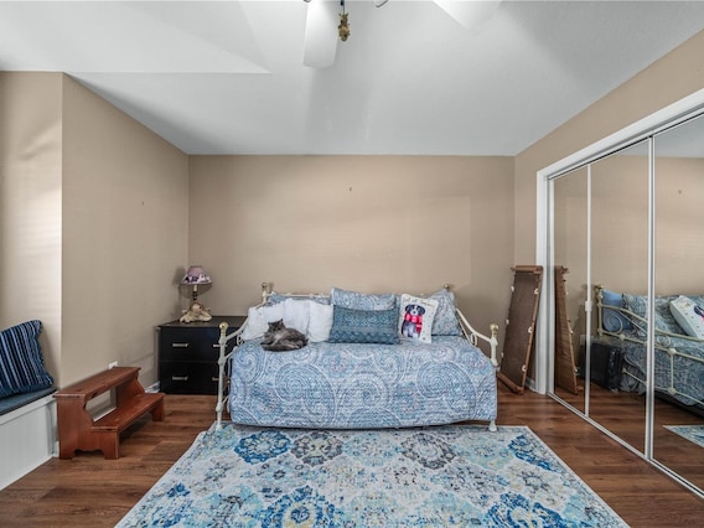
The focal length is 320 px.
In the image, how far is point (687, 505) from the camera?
170 centimetres

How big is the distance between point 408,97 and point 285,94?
3.02 feet

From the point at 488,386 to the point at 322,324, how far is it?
4.87 ft

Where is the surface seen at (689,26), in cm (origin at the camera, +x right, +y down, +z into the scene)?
(182, -128, 167)

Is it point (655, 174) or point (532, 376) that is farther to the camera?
point (532, 376)

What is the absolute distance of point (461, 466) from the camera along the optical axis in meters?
2.05

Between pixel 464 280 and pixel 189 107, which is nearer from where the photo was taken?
pixel 189 107

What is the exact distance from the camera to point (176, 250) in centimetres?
362

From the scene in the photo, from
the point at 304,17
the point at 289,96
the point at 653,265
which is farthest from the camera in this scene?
the point at 289,96

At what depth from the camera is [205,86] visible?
7.65ft

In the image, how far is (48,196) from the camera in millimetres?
2255

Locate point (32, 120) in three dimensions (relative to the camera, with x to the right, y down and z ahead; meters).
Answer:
(-2.18, -0.98, 2.27)

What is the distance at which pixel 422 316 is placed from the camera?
3021 millimetres

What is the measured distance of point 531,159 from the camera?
3.37 m

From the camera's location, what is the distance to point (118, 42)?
194 cm

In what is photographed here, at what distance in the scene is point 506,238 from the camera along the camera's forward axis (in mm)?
3693

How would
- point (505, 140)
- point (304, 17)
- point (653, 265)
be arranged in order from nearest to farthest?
1. point (304, 17)
2. point (653, 265)
3. point (505, 140)

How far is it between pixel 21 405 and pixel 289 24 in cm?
270

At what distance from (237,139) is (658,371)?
394 centimetres

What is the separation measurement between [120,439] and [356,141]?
3.25 metres

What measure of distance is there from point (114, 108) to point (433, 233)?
3.21 metres

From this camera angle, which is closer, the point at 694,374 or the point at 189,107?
the point at 694,374

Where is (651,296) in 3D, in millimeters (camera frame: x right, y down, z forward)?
(1938, 211, 2017)
